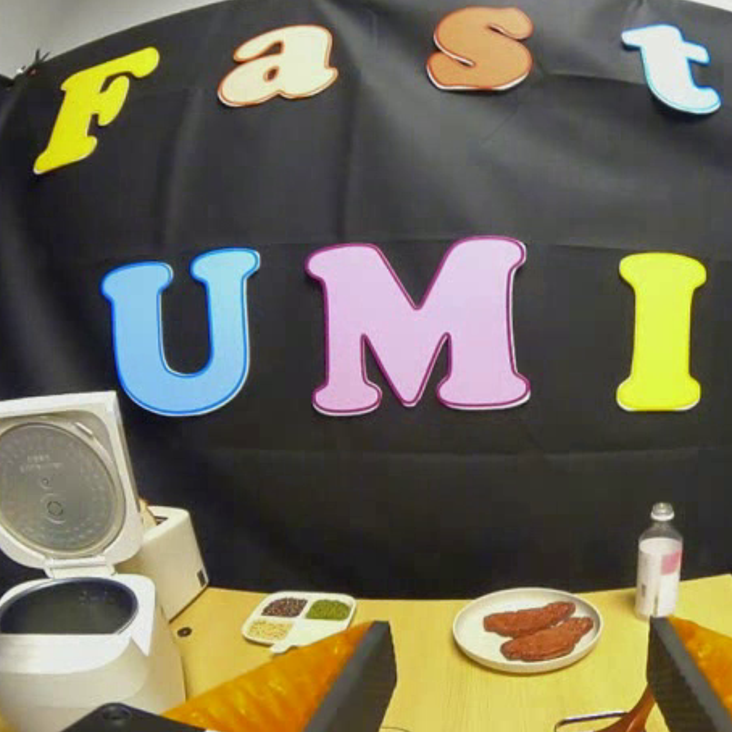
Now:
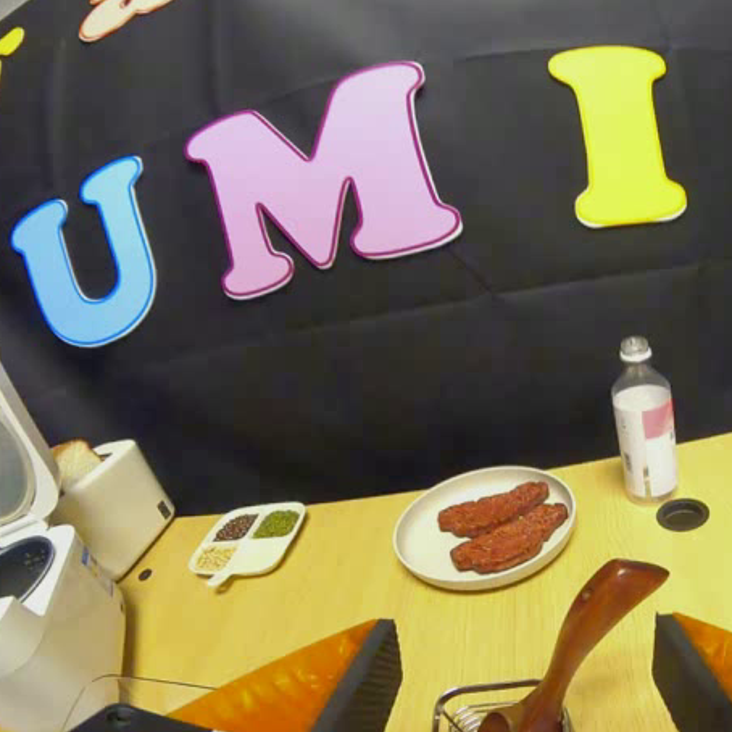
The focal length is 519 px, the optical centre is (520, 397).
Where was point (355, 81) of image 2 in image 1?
[468, 246]
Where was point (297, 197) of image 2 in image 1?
[399, 339]
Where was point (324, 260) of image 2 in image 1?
[410, 399]
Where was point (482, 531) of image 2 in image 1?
[524, 633]
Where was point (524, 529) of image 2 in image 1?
[561, 633]
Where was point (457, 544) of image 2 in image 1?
[503, 641]
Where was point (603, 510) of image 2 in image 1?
[621, 624]
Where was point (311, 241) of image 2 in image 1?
[403, 380]
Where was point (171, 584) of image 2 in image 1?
[217, 645]
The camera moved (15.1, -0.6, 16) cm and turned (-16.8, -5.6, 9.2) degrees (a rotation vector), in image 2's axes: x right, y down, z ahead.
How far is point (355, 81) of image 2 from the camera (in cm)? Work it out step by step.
Same point in image 1: (468, 246)
Lens distortion: too large to triangulate
Depth by eye ≈ 55.2 cm
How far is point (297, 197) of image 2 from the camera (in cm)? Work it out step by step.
Same point in image 1: (399, 339)
Lens distortion: too large to triangulate
Depth by eye ≈ 60.9 cm
